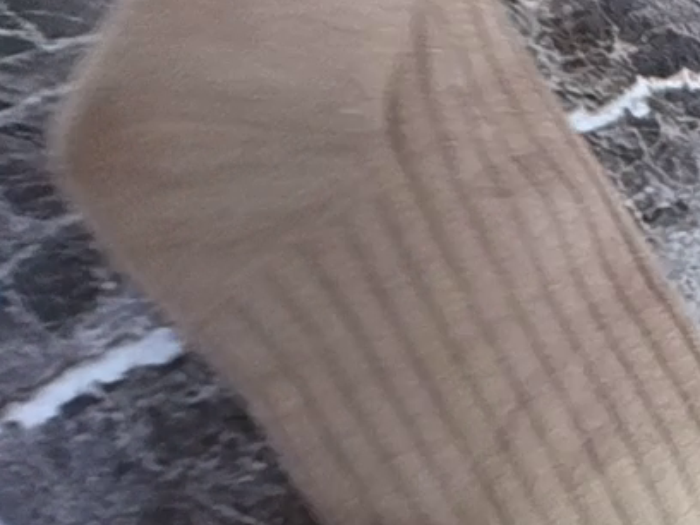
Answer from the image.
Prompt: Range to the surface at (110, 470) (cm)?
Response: Approx. 9.7 cm

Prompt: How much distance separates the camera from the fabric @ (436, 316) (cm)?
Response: Approx. 10.1 cm

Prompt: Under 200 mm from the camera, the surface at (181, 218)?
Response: Yep

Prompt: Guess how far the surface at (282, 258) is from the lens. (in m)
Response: Approx. 0.102 m

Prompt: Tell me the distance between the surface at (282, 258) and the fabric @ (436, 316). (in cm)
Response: Approx. 2.9 cm

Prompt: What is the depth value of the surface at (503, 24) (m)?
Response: Approx. 0.109 m

